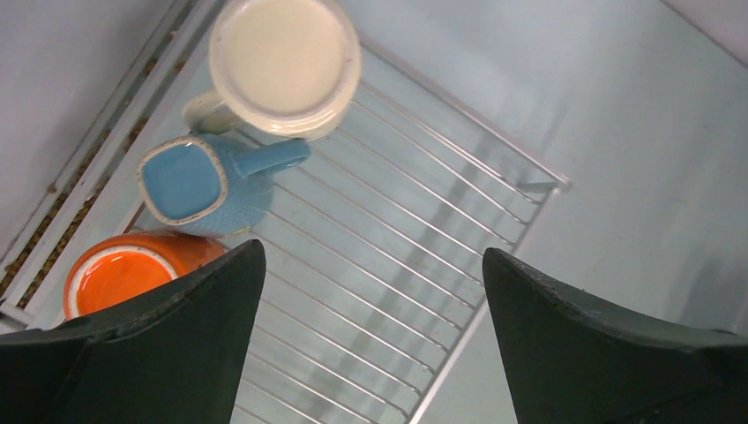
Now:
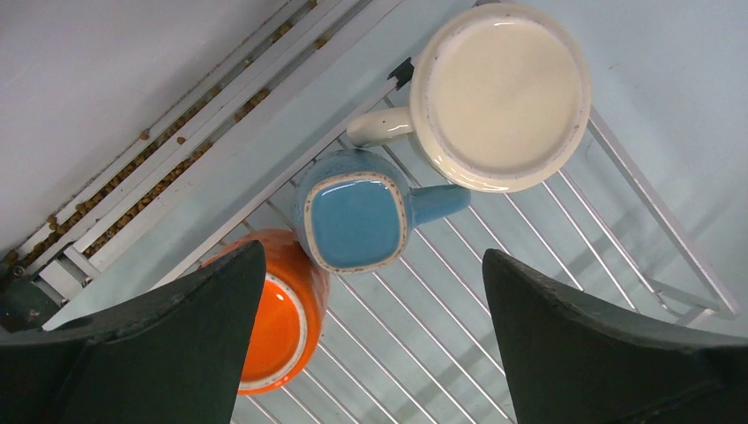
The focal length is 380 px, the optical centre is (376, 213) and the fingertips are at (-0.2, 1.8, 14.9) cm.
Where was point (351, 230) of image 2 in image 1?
[180, 187]
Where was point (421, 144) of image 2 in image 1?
[234, 111]
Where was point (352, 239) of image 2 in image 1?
[183, 194]
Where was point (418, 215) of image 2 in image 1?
[241, 164]
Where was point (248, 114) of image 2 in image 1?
[133, 143]
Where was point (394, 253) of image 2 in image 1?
[222, 196]
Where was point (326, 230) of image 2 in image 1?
[160, 193]
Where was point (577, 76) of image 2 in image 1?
[335, 21]
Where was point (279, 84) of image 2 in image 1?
[153, 111]
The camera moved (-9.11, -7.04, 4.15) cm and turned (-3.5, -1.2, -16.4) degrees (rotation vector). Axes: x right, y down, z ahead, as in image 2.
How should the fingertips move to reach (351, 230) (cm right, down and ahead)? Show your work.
In image 1: (180, 187)
Lens distortion: small
Corrected for the turn = (180, 187) rotated by (3.5, 1.2, 16.4) degrees = (206, 111)
Shift in x = 206 - 351 = -145 px
Pixels from centre = 206 - 376 = -170 px
Depth = (focal length · move right - pixels from centre · move ahead) / shift = (380 · (-9.11) - (-170) · 4.15) / (-145) = (-3461.8 - (-705.5)) / (-145) = -2756.3 / (-145) = 19.0 cm
Right of the camera = (x - centre x) · depth / focal length = (351 - 376) · 19.0 / 380 = -1.2 cm
Down from the camera = (y - centre y) · depth / focal length = (230 - 213) · 19.0 / 380 = 0.8 cm
From the fingertips = (right, down, depth) - fingertips = (-1.2, 0.8, 19.0) - (-0.2, 1.8, 14.9) = (-1.0, -1.0, 4.1) cm
Between the fingers? no
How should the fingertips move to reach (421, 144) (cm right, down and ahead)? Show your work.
In image 1: (234, 111)
Lens distortion: small
Corrected for the turn = (234, 111) rotated by (3.5, 1.2, 16.4) degrees = (278, 51)
Shift in x = 278 - 421 = -143 px
Pixels from centre = 278 - 376 = -98 px
Depth = (focal length · move right - pixels from centre · move ahead) / shift = (380 · (-9.11) - (-98) · 4.15) / (-143) = (-3461.8 - (-406.7)) / (-143) = -3055.1 / (-143) = 21.4 cm
Right of the camera = (x - centre x) · depth / focal length = (421 - 376) · 21.4 / 380 = 2.5 cm
Down from the camera = (y - centre y) · depth / focal length = (144 - 213) · 21.4 / 380 = -3.9 cm
From the fingertips = (right, down, depth) - fingertips = (2.5, -3.9, 21.4) - (-0.2, 1.8, 14.9) = (2.7, -5.7, 6.5) cm
Between the fingers? no
